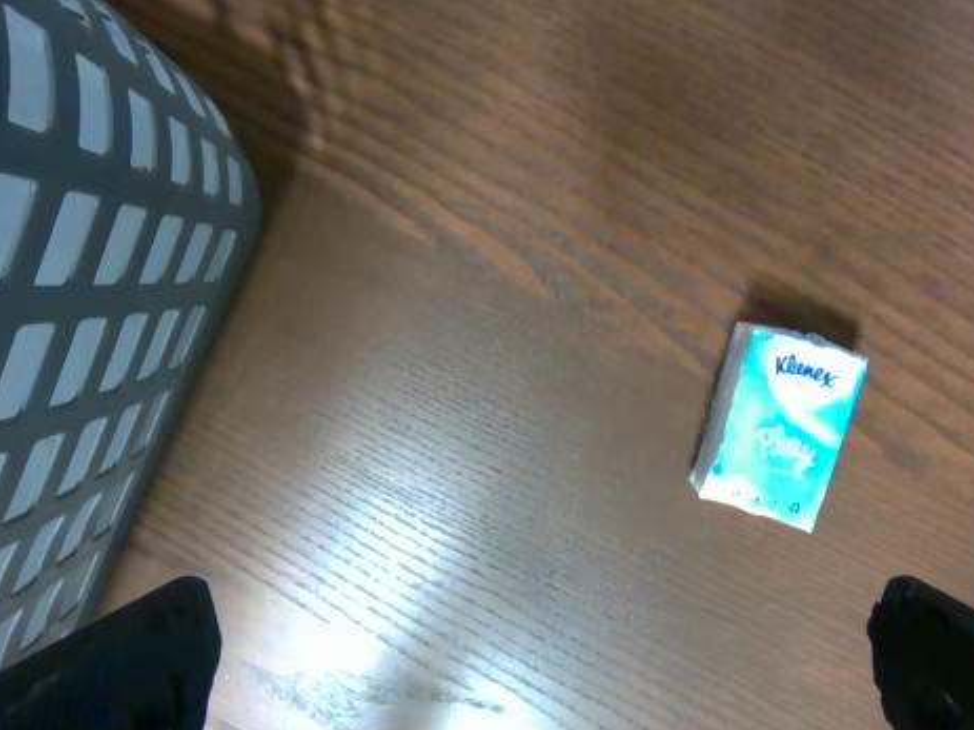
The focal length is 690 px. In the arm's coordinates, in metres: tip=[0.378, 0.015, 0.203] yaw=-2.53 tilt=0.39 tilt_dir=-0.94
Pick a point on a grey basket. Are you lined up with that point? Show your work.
Grey basket: at (62, 203)
Going straight down, the gripper lands at: (540, 418)
Gap right in the picture ≈ -0.109 m
Gap up in the picture ≈ 0.067 m
Picture right, in the arm's axes = (cos(yaw), sin(yaw)) = (cos(-2.53), sin(-2.53)) = (-0.819, -0.574)
Picture up, in the arm's axes = (-sin(yaw), cos(yaw)) = (0.574, -0.819)
Move = gap right × picture right + gap up × picture up = -0.109 × (-0.819, -0.574) + 0.067 × (0.574, -0.819) = (0.128, 0.008) m
Goal = tip + move = (0.378, 0.015) + (0.128, 0.008) = (0.506, 0.023) m
Length of the move = √(0.128² + 0.008²) = 0.128 m
Lined up (within 0.02 m)? 0.128 ≥ 0.02, so no
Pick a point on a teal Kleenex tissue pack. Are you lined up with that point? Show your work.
Teal Kleenex tissue pack: at (792, 377)
Going straight down, the gripper lands at: (540, 418)
Gap right in the picture ≈ 0.100 m
Gap up in the picture ≈ 0.022 m
Picture right, in the arm's axes = (cos(yaw), sin(yaw)) = (cos(-2.53), sin(-2.53)) = (-0.819, -0.574)
Picture up, in the arm's axes = (-sin(yaw), cos(yaw)) = (0.574, -0.819)
Move = gap right × picture right + gap up × picture up = 0.100 × (-0.819, -0.574) + 0.022 × (0.574, -0.819) = (-0.069, -0.075) m
Goal = tip + move = (0.378, 0.015) + (-0.069, -0.075) = (0.309, -0.060) m
Length of the move = √((-0.069)² + (-0.075)²) = 0.102 m
Lined up (within 0.02 m)? 0.102 ≥ 0.02, so no
